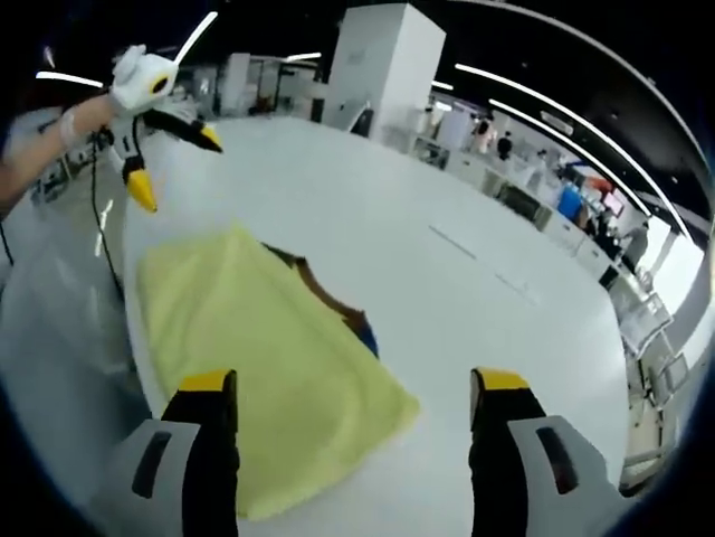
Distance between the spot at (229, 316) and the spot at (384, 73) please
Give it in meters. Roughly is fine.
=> That's roughly 3.01 m.
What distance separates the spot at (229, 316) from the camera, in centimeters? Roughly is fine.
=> Around 24 cm.
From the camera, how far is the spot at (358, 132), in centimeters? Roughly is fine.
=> 247 cm.
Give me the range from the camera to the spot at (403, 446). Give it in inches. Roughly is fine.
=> 7 in.
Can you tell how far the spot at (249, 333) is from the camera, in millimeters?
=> Around 229 mm.
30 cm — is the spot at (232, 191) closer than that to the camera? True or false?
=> False
